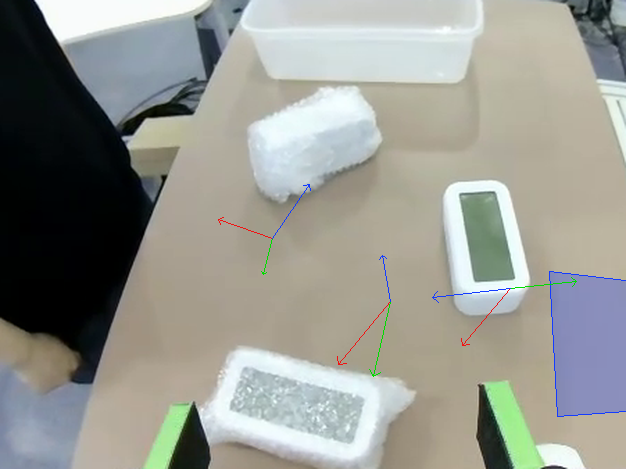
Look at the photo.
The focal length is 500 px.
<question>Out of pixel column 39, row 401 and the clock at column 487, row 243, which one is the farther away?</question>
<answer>pixel column 39, row 401</answer>
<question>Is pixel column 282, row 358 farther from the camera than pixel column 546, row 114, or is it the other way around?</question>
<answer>pixel column 546, row 114</answer>
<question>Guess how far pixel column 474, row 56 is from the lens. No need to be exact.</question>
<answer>72 centimetres</answer>
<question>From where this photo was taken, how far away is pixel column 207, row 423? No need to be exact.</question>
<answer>40 centimetres</answer>
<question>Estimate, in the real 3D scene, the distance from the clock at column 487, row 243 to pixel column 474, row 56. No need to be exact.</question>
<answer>38 centimetres</answer>
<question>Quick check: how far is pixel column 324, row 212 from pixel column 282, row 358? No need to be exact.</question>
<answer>21 centimetres</answer>
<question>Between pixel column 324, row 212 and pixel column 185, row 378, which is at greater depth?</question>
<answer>pixel column 324, row 212</answer>
